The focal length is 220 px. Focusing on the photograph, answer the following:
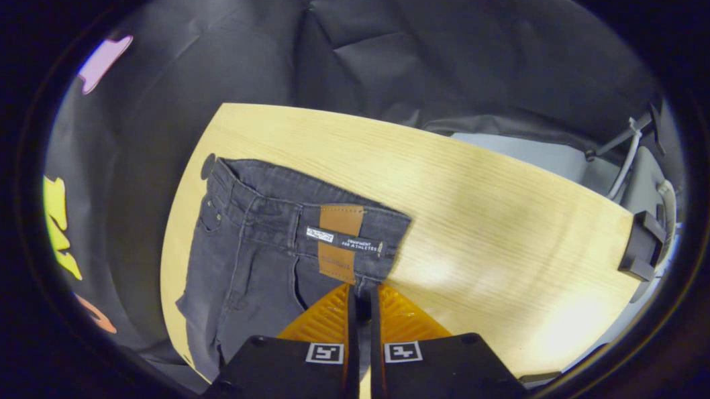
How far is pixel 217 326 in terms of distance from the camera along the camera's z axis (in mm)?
194

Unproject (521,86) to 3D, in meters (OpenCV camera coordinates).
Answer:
(0.641, -0.495, 0.528)

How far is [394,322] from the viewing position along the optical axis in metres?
0.087

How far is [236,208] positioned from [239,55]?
0.477 meters

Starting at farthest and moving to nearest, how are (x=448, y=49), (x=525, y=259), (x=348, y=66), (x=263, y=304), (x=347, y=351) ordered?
(x=348, y=66) → (x=448, y=49) → (x=263, y=304) → (x=525, y=259) → (x=347, y=351)

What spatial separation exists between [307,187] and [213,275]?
0.628ft

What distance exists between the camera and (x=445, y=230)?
14.4 centimetres

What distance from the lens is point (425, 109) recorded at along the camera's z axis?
81.8 cm

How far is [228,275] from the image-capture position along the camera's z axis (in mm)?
201

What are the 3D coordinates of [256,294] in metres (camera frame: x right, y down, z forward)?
(-0.099, 0.108, 0.178)

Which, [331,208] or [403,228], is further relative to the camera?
[331,208]

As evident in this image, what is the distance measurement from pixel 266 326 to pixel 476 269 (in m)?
0.197

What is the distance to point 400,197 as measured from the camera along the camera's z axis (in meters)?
0.164

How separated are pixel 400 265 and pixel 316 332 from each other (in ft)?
0.294

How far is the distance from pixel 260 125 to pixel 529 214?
1.124ft

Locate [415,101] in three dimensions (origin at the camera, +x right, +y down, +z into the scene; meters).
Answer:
(0.247, -0.462, 0.782)

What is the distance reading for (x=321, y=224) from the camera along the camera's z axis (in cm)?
17.2

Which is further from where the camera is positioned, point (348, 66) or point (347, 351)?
point (348, 66)

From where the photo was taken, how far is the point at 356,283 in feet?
0.480

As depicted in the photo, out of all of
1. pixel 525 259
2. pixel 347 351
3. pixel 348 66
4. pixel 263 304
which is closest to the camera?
pixel 347 351

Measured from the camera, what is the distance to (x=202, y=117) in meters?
0.405

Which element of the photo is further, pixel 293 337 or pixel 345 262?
pixel 345 262

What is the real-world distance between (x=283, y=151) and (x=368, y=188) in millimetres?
124
